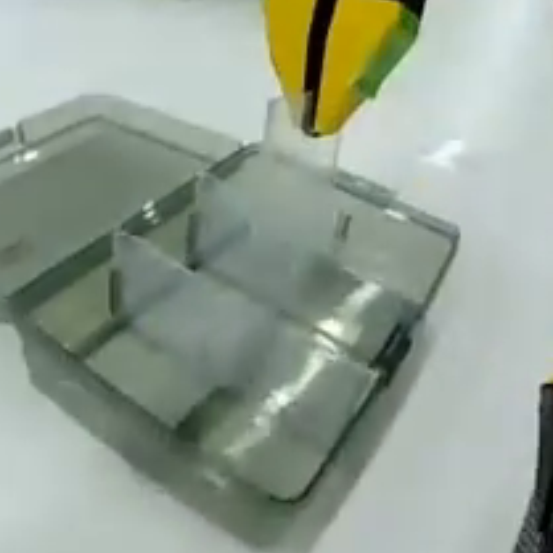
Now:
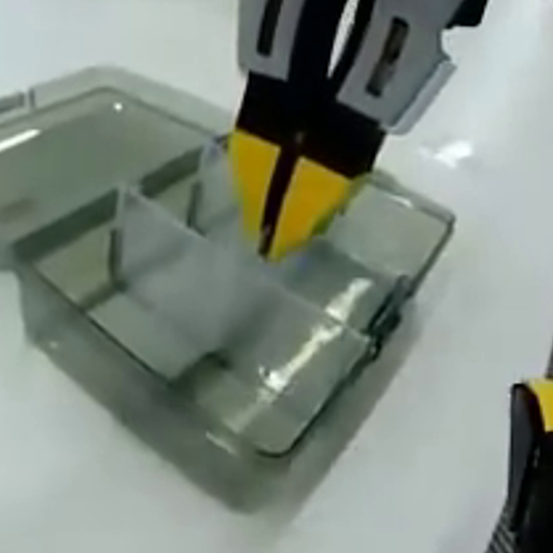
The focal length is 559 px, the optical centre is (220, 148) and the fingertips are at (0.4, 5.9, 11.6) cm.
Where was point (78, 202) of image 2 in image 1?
[73, 247]
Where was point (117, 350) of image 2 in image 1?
[119, 398]
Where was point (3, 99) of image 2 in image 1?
out of view
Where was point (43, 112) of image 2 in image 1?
[34, 147]
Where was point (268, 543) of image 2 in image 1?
out of view
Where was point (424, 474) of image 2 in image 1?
[440, 501]
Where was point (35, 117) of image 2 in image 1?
[26, 154]
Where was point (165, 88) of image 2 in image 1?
[157, 114]
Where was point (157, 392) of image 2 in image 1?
[162, 440]
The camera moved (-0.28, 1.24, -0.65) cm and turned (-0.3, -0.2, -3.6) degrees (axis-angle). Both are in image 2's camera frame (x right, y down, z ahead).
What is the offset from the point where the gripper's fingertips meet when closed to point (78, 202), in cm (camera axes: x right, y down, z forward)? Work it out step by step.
Match in image 1: (73, 247)
Lens distortion: small
With the camera's turn undone = (73, 247) rotated by (0.3, 0.2, 3.6) degrees = (69, 235)
Shift in y = 235 - 202 = 33 px
Pixels from centre = 235 - 148 = 87 px
Depth = (focal length * move down - pixels from centre * move ahead) / shift = (559 * 1.24 - 87 * (-0.65)) / 33 = (693.16 - (-56.55)) / 33 = 749.71 / 33 = 22.7 cm
Right of the camera: about -5.9 cm
Down from the camera: about 2.3 cm
Offset = (right, down, depth) - fingertips = (-5.9, 2.3, 22.7) - (0.4, 5.9, 11.6) = (-6.3, -3.6, 11.1) cm
Would the fingertips close on that exact spot? no
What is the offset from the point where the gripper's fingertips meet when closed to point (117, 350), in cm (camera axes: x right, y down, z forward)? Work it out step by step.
Match in image 1: (119, 398)
Lens distortion: too large to triangulate
Depth: about 15.4 cm
Right of the camera: about -3.0 cm
Down from the camera: about 5.9 cm
Offset = (right, down, depth) - fingertips = (-3.0, 5.9, 15.4) - (0.4, 5.9, 11.6) = (-3.4, 0.0, 3.8) cm
Would the fingertips close on that exact spot? no
